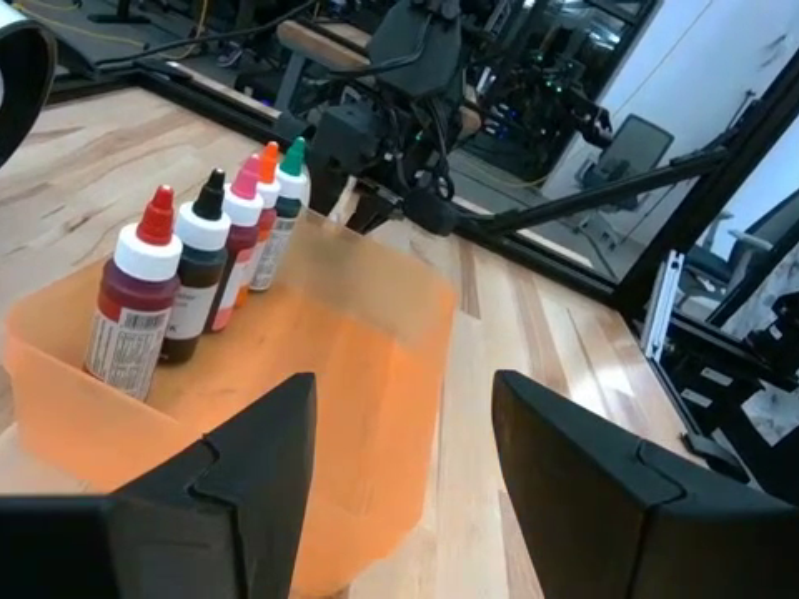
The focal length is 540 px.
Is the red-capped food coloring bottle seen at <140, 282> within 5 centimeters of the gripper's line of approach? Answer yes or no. no
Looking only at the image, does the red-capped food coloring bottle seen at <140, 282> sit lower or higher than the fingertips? higher
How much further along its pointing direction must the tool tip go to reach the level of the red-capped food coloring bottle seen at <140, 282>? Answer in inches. 5.2 inches
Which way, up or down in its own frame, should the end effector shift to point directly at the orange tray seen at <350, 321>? down
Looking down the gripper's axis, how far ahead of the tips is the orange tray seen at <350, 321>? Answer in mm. 322 millimeters
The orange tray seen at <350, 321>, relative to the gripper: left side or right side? left
